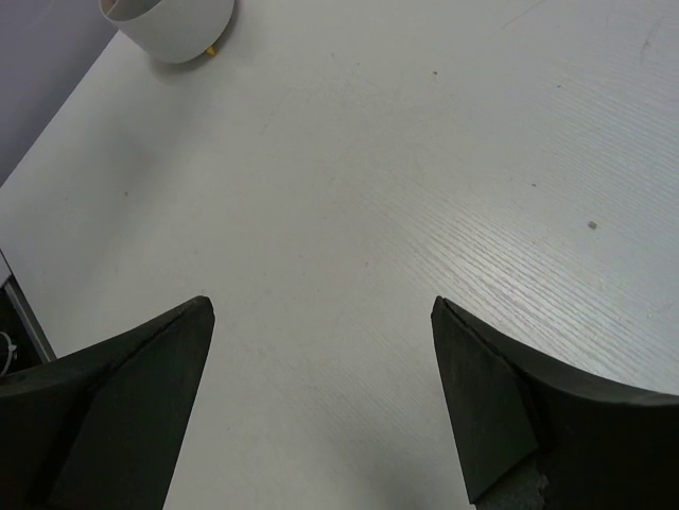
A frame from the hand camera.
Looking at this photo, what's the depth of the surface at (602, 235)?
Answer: 0.318 metres
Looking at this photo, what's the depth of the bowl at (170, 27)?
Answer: 0.483 metres
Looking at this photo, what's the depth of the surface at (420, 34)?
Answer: 0.427 metres
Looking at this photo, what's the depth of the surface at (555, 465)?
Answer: 0.067 metres
